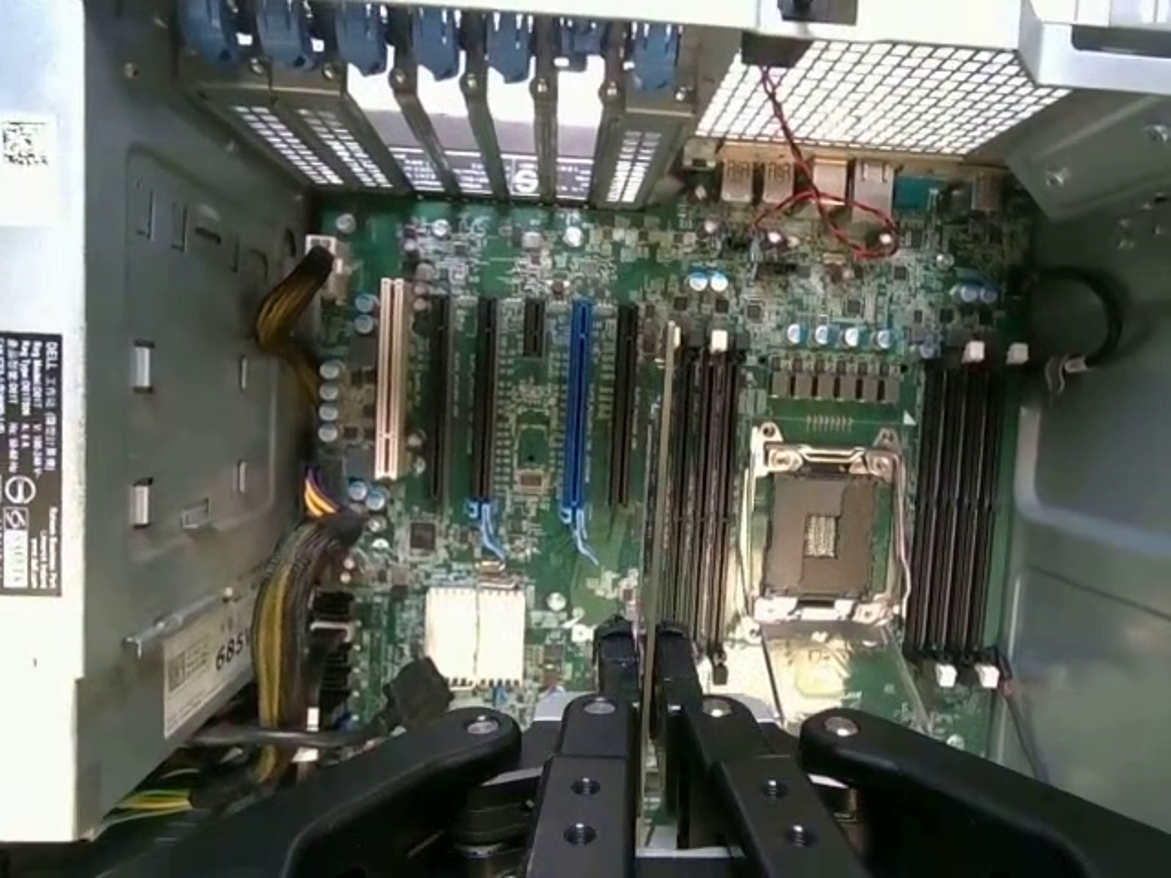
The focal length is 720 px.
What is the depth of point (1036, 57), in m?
0.188
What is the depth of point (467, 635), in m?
0.320
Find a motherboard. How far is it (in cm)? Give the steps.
Pixel: (591, 416)
Edges: (316, 434), (918, 464)
Apparent size = √((918 - 316)² + (464 - 434)²) = 603 px
True size ≈ 27.2 cm
Depth = focal length × true size / apparent size = 720 × 27.2 / 603 = 32.5 cm
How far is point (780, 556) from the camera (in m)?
0.332
